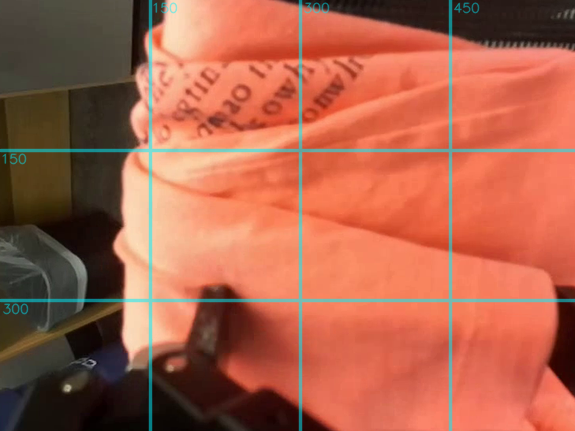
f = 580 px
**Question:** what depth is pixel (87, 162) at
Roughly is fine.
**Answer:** Maybe 199 cm.

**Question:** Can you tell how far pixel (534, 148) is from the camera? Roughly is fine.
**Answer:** The depth is 16 cm.

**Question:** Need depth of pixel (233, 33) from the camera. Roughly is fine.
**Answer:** Its depth is about 14 cm.

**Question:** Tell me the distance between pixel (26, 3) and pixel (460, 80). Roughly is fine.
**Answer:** My estimate is 133 cm.

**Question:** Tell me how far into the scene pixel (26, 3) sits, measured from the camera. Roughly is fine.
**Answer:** 125 cm or so.

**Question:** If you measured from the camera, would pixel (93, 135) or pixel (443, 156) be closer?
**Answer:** Pixel (443, 156) is closer.

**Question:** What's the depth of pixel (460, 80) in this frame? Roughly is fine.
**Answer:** Close to 14 cm.

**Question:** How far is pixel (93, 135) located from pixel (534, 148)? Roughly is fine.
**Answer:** Best guess: 191 cm.

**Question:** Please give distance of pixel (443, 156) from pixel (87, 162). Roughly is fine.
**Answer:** roughly 199 cm

